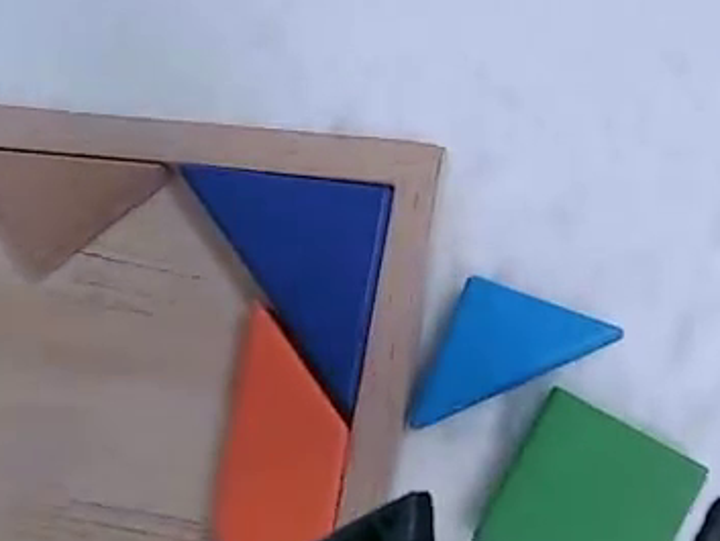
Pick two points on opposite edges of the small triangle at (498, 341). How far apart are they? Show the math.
Real size ≈ 2.5 cm
Opposite edges: (469, 277), (519, 387)
Apparent size = √((519 − 469)² + (387 − 277)²) = 121 px
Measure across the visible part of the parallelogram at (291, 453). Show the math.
Real size ≈ 2.5 cm
Opposite edges: (226, 440), (344, 464)
Apparent size = √((344 − 226)² + (464 − 440)²) = 120 px
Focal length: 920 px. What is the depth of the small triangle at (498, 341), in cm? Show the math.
Depth = focal length × real size / apparent size = 920 × 2.5 / 121 = 19.0 cm
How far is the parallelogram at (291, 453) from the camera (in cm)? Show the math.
Depth = focal length × real size / apparent size = 920 × 2.5 / 120 = 19.2 cm
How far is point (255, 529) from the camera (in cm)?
18.9
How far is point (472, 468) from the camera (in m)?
0.20
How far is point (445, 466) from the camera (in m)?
0.20
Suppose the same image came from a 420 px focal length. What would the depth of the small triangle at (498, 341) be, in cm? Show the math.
Depth = focal length × real size / apparent size = 420 × 2.5 / 121 = 8.7 cm
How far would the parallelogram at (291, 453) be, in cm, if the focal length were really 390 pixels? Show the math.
Depth = focal length × real size / apparent size = 390 × 2.5 / 120 = 8.1 cm
